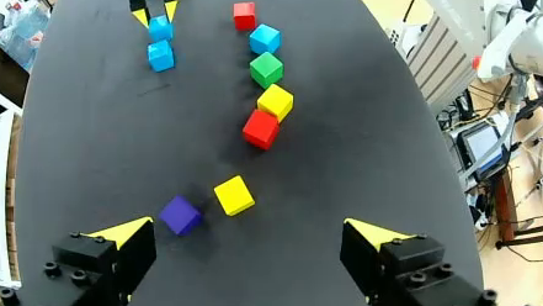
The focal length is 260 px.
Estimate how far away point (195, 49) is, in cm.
37.5
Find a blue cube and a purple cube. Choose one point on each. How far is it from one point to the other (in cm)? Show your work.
Blue cube: pixel (266, 38), depth ≈ 33.0 cm
Purple cube: pixel (179, 214), depth ≈ 25.4 cm
Gap across the image ≈ 22.9 cm
Depth gap = 33.0 - 25.4 = 7.6 cm
Distance = √(gap across the image² + depth gap²) = √(22.9² + 7.6²) = 24.1 cm
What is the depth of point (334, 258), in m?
0.244
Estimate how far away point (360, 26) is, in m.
0.364
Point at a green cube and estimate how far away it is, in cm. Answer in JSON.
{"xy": [266, 67], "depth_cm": 31.3}
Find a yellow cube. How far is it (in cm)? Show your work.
Position in the image: (233, 195)
Edges: (226, 181), (242, 210)
Size in pixels = √((242 - 226)² + (210 - 181)²) = 33 px
True size ≈ 3.5 cm
Distance from the camera = focal length · true size / size in pixels = 260 · 3.5 / 33 = 27.6 cm
